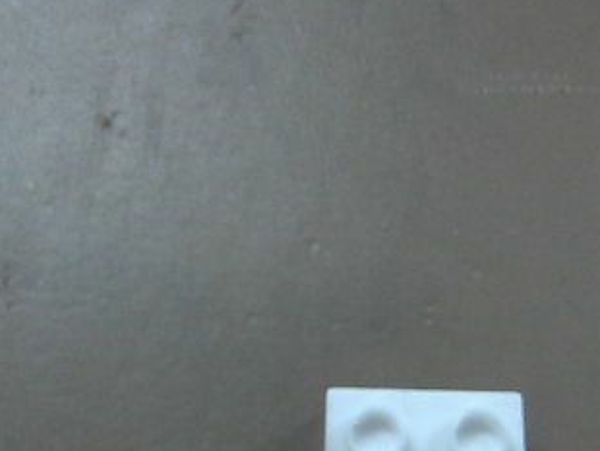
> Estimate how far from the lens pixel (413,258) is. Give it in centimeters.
17.5 centimeters.
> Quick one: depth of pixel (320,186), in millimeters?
181 millimeters.
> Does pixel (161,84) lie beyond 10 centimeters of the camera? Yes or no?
Yes.
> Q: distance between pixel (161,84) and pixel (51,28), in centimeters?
2.8 centimeters.
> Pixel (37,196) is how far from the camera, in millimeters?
181 millimeters.
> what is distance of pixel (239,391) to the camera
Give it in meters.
0.167 meters.
